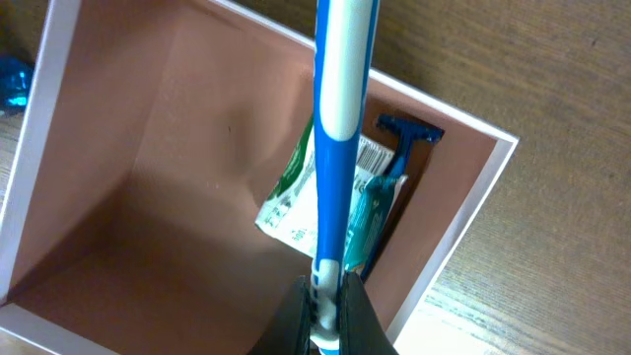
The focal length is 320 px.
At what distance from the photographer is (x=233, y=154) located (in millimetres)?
228

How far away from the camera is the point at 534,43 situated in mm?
198

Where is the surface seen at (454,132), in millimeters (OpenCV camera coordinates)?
(83, -26, 188)

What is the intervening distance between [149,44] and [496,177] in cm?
20.4

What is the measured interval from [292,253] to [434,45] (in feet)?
0.567

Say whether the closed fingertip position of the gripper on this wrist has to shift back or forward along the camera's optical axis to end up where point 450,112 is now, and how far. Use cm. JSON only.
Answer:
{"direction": "forward", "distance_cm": 3.3}

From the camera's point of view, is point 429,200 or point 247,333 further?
point 247,333

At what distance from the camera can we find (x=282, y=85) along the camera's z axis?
21.5 centimetres

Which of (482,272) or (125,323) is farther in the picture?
(482,272)

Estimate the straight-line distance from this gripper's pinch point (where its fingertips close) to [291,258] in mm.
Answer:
148

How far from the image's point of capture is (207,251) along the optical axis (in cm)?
24.4

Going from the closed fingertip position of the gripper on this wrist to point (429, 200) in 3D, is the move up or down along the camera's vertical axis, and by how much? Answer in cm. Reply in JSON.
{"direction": "up", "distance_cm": 2.1}

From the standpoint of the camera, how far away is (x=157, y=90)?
22.2 cm

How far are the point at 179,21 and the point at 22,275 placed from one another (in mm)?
178

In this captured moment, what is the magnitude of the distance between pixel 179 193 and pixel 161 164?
0.083ft

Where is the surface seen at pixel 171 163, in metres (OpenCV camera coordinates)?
(-0.103, -0.010, 0.233)

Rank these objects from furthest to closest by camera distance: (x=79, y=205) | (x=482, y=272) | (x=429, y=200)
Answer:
(x=482, y=272), (x=79, y=205), (x=429, y=200)

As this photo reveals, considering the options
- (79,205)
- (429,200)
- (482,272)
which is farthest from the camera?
(482,272)

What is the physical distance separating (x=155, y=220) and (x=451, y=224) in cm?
20.8

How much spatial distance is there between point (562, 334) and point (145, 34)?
352mm

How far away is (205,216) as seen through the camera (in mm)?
239

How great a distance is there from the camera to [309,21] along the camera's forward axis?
20.6 cm

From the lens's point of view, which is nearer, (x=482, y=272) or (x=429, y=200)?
(x=429, y=200)

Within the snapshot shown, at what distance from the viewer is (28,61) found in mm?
226

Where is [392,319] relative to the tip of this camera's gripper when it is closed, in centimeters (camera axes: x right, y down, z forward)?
(3.8, 3.3, 5.7)

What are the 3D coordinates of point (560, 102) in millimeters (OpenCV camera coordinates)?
(159, -48, 204)

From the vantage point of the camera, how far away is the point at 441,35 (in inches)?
7.94
